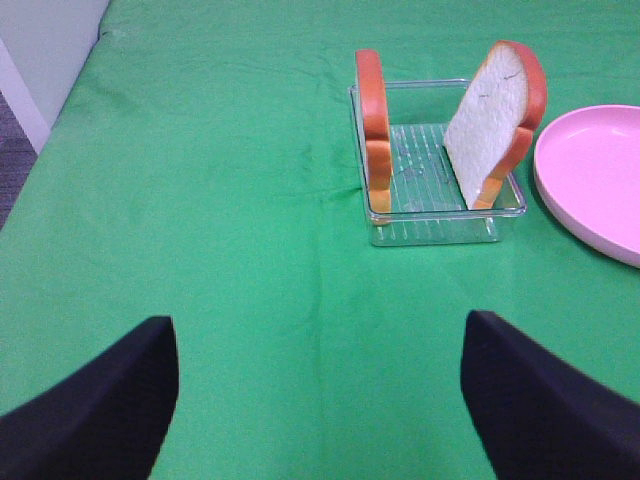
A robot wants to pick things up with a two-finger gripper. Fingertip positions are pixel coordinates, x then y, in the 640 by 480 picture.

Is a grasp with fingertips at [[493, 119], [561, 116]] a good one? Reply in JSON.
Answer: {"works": true}

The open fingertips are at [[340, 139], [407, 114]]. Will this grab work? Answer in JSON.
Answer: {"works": true}

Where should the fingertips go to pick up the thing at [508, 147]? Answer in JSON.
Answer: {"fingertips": [[343, 108], [394, 107]]}

